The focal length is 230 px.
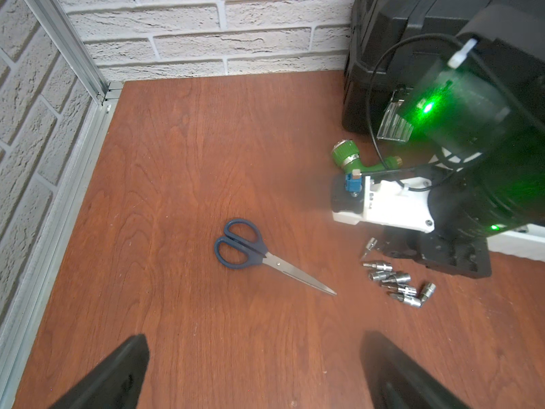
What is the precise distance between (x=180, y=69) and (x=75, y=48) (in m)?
0.20

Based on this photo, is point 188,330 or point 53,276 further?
point 53,276

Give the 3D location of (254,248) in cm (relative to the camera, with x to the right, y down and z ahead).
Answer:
(-2.6, 5.6, 30.5)

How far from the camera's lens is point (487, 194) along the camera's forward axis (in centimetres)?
18.1

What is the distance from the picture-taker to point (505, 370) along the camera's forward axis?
265 millimetres

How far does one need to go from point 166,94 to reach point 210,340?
43.8 centimetres

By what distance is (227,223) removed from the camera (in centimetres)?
32.0

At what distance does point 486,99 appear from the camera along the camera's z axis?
17.3 centimetres

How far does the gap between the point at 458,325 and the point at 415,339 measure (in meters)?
0.06

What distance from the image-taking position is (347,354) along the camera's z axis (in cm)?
26.3

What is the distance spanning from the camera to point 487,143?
18.0 centimetres

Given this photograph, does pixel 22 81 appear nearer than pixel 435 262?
No

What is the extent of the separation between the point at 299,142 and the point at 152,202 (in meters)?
0.26

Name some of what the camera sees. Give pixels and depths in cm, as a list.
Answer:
- green hose nozzle (355, 161): 35.7 cm

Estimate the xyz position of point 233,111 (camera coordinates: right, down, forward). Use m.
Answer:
(-0.078, -0.167, 0.441)

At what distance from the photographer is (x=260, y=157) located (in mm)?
389

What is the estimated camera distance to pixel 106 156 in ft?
1.26

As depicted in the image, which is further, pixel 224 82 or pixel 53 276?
pixel 224 82
